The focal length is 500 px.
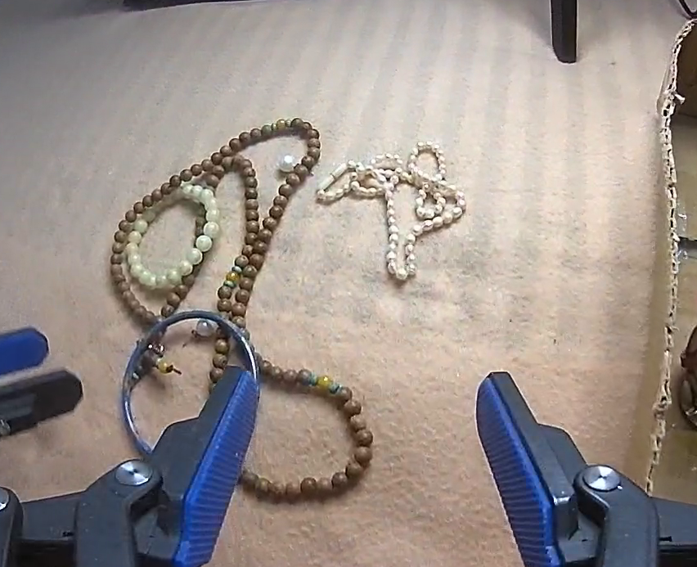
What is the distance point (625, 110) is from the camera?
0.739 ft

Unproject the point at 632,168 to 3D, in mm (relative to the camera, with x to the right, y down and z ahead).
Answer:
(137, -54, 211)

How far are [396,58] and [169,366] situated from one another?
0.685 feet

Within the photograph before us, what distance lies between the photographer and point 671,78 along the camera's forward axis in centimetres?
15.3

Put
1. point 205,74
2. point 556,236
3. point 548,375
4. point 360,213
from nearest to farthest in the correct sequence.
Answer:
point 548,375, point 556,236, point 360,213, point 205,74

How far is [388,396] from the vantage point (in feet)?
0.636

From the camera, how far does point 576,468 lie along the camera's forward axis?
3.21 inches

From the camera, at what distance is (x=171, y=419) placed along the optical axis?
0.210 meters

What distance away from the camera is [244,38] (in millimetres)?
313

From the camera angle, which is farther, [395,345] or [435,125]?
[435,125]

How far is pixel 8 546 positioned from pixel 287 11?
13.81 inches

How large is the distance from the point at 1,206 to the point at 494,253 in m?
0.333

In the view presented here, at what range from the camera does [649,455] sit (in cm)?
11.2

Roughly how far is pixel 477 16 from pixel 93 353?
297 mm

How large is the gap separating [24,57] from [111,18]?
0.113 metres

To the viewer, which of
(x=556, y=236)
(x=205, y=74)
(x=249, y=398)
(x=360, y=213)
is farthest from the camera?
(x=205, y=74)

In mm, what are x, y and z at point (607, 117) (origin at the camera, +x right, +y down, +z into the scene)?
(135, -84, 226)

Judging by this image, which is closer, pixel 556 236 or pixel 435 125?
pixel 556 236

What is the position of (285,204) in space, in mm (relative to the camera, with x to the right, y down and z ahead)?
(-31, -38, 240)

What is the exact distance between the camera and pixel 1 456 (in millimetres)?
220

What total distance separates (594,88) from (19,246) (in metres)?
0.363

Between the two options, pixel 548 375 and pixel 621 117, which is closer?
pixel 548 375

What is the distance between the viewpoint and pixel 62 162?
0.303m
